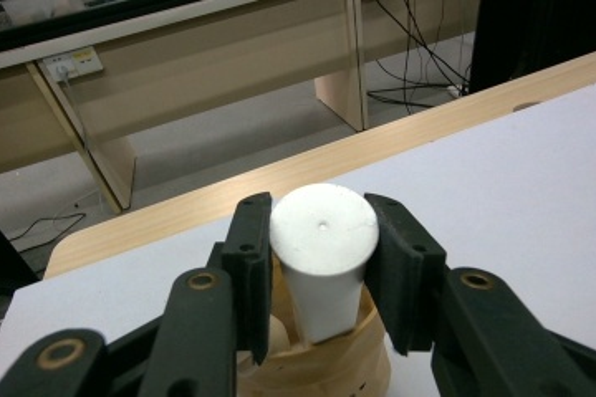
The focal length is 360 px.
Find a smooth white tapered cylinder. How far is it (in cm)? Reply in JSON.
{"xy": [322, 248], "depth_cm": 9.0}
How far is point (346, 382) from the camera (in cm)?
13.6
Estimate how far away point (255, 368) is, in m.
0.107
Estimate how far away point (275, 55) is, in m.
1.473
